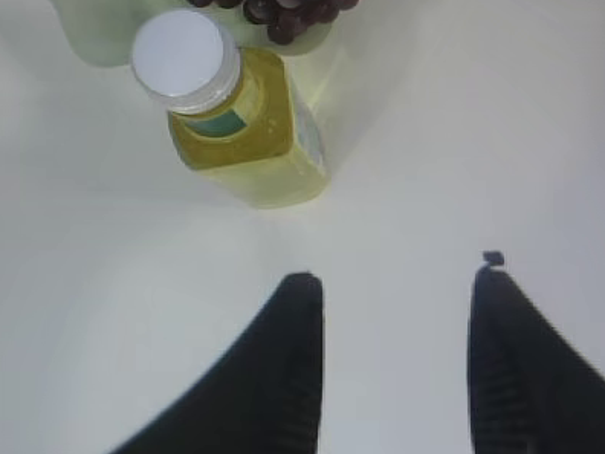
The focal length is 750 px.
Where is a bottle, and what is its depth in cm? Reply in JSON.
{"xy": [243, 129], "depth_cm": 34.9}
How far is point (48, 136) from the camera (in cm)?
51.4
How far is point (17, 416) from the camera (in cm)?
46.5
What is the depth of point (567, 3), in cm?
50.9
